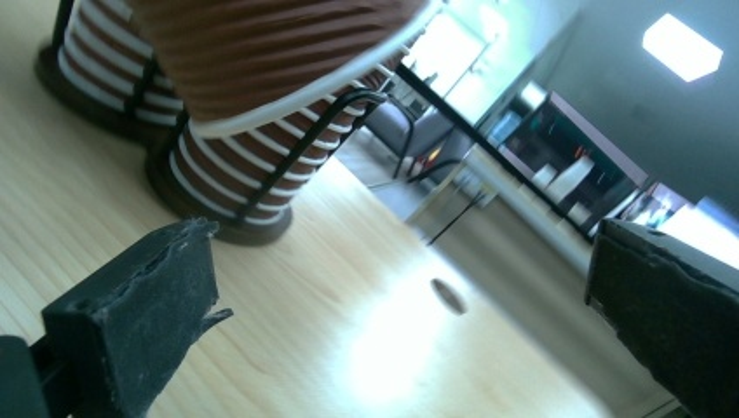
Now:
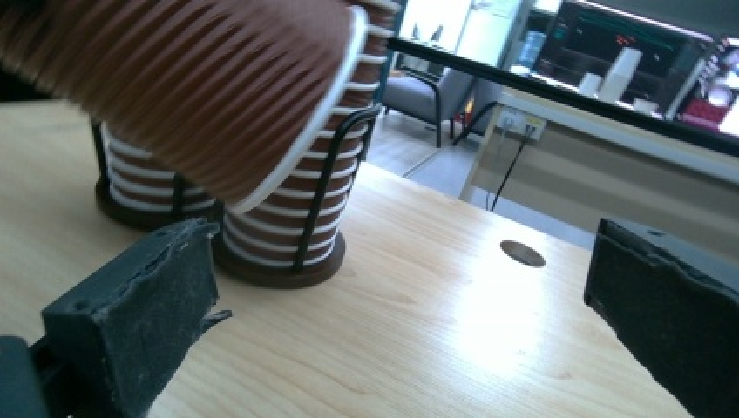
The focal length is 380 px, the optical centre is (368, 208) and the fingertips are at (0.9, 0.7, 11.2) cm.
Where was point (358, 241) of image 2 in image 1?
[304, 223]
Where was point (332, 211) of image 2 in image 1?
[297, 178]
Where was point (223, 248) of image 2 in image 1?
[168, 172]
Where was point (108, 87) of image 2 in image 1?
out of view
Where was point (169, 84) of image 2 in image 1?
out of view
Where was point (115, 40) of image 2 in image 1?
out of view
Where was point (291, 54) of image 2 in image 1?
out of view
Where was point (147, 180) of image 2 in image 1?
[109, 63]
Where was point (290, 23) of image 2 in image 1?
out of view
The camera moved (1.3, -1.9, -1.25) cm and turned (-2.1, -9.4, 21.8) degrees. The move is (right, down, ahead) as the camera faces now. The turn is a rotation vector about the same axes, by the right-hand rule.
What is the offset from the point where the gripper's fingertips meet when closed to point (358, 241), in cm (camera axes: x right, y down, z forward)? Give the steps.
In image 1: (304, 223)
Lens distortion: small
Corrected for the turn = (304, 223) rotated by (2.1, 9.4, -21.8) degrees = (373, 220)
Disparity in y = 220 - 241 = -21 px
Pixels from centre = 220 - 208 = 12 px
Depth = (focal length · move down - pixels from centre · move ahead) / disparity = (380 · (-1.9) - 12 · (-1.25)) / (-21) = (-722 - (-15)) / (-21) = -707 / (-21) = 33.7 cm
Right of the camera = (x - centre x) · depth / focal length = (358 - 368) · 33.7 / 380 = -0.9 cm
Down from the camera = (y - centre y) · depth / focal length = (241 - 208) · 33.7 / 380 = 2.9 cm
Offset = (right, down, depth) - fingertips = (-0.9, 2.9, 33.7) - (0.9, 0.7, 11.2) = (-1.8, 2.2, 22.5) cm
If I closed now, would that point be between the fingertips? no
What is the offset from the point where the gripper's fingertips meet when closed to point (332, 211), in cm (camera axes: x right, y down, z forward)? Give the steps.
In image 1: (297, 178)
Lens distortion: small
Corrected for the turn = (297, 178) rotated by (2.1, 9.4, -21.8) degrees = (350, 181)
Disparity in y = 181 - 211 = -30 px
Pixels from centre = 181 - 208 = -27 px
Depth = (focal length · move down - pixels from centre · move ahead) / disparity = (380 · (-1.9) - (-27) · (-1.25)) / (-30) = (-722 - 33.75) / (-30) = -755.75 / (-30) = 25.2 cm
Right of the camera = (x - centre x) · depth / focal length = (332 - 368) · 25.2 / 380 = -2.4 cm
Down from the camera = (y - centre y) · depth / focal length = (211 - 208) · 25.2 / 380 = 0.2 cm
Offset = (right, down, depth) - fingertips = (-2.4, 0.2, 25.2) - (0.9, 0.7, 11.2) = (-3.3, -0.5, 14.0) cm
If I closed now, would that point be between the fingertips? no
